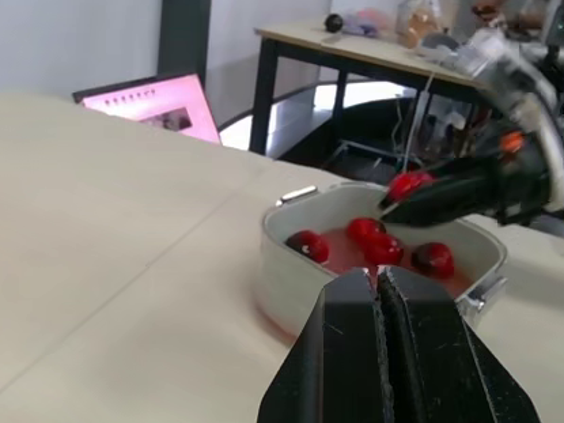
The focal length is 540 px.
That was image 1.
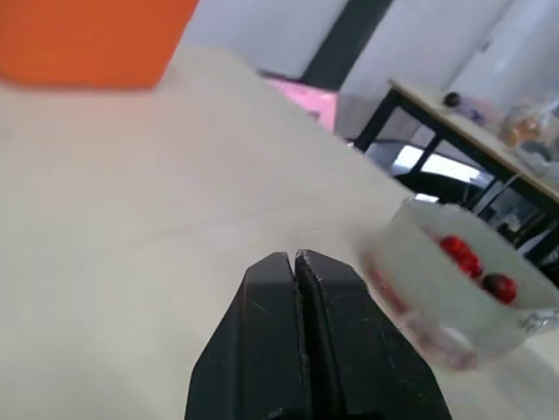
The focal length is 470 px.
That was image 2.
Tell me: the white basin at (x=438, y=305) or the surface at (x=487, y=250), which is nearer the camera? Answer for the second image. The white basin at (x=438, y=305) is in front.
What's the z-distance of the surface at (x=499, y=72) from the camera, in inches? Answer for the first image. That's 12.6 in.
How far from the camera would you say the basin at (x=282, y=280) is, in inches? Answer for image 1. 13.8 in.
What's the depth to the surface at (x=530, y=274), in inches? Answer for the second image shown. The depth is 18.8 in.
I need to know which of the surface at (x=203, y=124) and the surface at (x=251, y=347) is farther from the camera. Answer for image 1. The farther one is the surface at (x=203, y=124).
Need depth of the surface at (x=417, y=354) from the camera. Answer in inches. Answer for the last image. It's 2.6 in away.
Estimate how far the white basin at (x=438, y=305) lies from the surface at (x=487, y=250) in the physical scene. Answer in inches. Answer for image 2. 5.7 in or so.
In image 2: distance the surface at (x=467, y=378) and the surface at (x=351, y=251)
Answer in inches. That's roughly 6.1 in.
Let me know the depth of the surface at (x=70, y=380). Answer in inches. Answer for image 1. 12.4 in from the camera.
